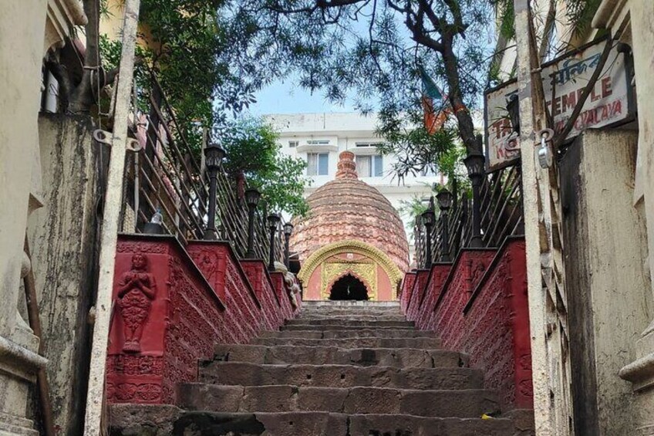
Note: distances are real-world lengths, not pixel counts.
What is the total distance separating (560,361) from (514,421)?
67.1 inches

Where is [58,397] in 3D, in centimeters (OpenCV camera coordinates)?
(-127, 85, 397)

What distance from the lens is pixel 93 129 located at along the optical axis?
14.1 feet

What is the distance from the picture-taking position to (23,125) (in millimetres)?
3461

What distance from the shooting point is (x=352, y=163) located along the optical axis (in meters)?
26.9

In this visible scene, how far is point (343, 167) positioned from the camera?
1048 inches

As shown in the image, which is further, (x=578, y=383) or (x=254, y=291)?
(x=254, y=291)

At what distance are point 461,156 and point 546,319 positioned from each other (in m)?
10.5

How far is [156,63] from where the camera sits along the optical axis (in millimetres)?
10742

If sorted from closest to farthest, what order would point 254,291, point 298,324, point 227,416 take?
point 227,416, point 254,291, point 298,324

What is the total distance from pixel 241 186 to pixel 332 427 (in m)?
6.85

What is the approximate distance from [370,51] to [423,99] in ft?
2.72

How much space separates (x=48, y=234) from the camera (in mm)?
4148

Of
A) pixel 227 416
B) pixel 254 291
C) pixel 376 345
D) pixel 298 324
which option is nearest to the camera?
pixel 227 416

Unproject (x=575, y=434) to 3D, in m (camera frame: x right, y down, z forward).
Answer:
(1.25, 1.09, 4.21)

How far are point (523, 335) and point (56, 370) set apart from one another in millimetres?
2955

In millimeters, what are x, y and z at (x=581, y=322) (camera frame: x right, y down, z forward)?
(1276, 523, 4215)

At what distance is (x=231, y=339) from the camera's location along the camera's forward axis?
304 inches

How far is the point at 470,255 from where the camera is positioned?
25.1ft

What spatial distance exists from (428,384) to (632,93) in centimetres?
281

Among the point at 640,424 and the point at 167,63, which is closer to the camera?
the point at 640,424

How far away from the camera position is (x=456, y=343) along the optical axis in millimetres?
7664

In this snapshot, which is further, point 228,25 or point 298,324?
point 298,324
